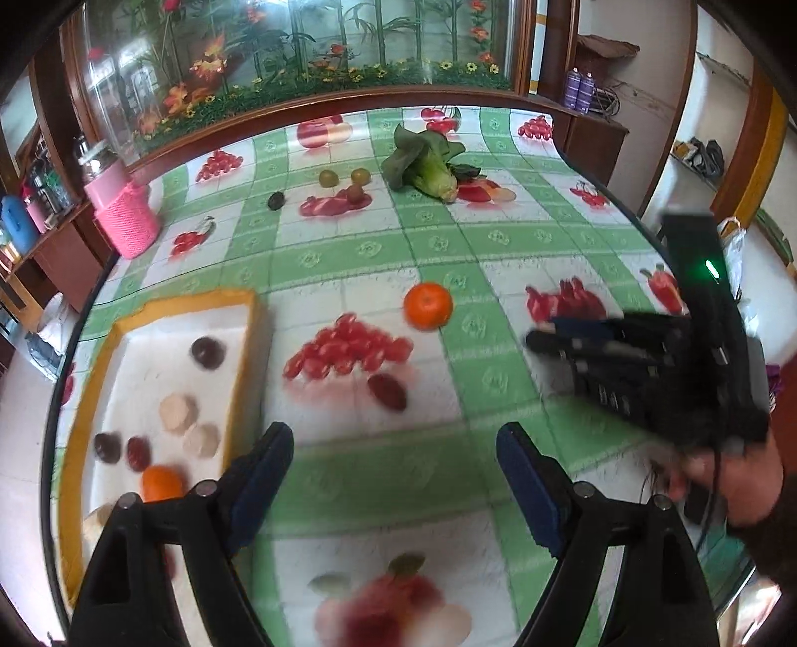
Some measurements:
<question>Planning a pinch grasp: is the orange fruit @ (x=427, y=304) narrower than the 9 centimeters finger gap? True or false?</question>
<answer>true</answer>
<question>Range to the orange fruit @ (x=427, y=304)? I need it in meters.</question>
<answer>The depth is 0.210 meters.</answer>
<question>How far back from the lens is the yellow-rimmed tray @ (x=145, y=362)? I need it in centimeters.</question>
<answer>That's 21.8 centimeters.</answer>
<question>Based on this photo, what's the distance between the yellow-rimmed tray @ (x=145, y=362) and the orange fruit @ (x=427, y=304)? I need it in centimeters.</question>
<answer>The distance is about 26.1 centimeters.</answer>
